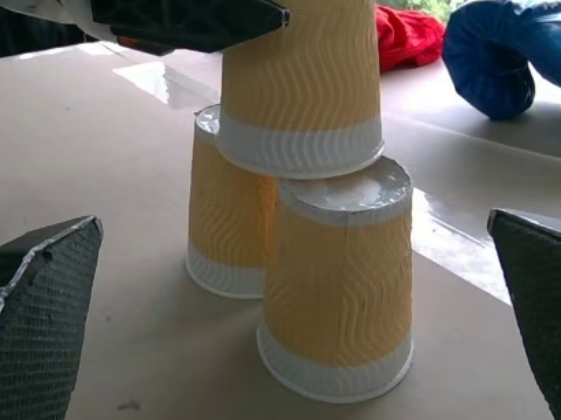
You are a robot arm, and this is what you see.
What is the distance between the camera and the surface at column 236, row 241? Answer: 0.272 m.
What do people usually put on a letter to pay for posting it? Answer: A postage stamp
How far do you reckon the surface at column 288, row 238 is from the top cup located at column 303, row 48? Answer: 0.075 m.
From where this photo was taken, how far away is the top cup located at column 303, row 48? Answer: 0.191 m.
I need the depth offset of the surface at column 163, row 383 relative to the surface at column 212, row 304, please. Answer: -0.043 m.
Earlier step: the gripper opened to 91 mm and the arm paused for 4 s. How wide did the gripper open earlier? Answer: It opened to 91 mm.
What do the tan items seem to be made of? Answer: Paper or thin card
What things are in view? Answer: Three upside-down cups, dark gripper parts, a table, red and blue fabric-like items
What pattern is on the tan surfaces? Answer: They have wavy, ridged lines running along them.
